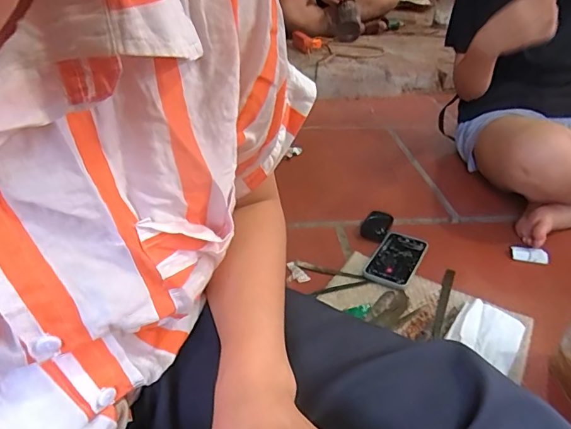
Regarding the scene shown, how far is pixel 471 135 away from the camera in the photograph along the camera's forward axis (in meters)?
1.043

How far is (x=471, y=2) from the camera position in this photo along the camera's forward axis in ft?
3.230

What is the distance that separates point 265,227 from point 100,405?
180mm

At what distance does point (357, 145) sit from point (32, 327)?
112.4cm

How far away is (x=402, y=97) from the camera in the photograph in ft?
5.098

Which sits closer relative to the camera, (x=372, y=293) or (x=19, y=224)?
(x=19, y=224)

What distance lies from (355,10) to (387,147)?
930mm

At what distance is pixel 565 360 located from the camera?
0.583 meters

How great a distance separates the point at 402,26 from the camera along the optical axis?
2193 millimetres

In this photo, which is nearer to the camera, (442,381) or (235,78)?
(235,78)

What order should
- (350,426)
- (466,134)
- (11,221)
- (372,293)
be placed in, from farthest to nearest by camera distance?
(466,134) → (372,293) → (350,426) → (11,221)

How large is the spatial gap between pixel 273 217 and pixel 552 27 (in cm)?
65.3

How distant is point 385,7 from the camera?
2020mm

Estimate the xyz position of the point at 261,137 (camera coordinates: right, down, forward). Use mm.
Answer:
(-17, -54, 315)

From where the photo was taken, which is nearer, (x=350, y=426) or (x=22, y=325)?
(x=22, y=325)

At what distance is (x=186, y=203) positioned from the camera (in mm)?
258

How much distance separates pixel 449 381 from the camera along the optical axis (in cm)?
31.1

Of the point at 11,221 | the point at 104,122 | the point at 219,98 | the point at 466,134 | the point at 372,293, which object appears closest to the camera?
the point at 11,221

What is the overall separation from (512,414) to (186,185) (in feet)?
0.842

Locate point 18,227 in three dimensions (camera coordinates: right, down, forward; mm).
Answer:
(-120, 6, 200)

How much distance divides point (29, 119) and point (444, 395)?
29.5cm

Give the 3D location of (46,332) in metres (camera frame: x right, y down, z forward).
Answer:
(-0.118, 0.058, 0.221)

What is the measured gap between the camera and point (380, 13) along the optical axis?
1.972 m
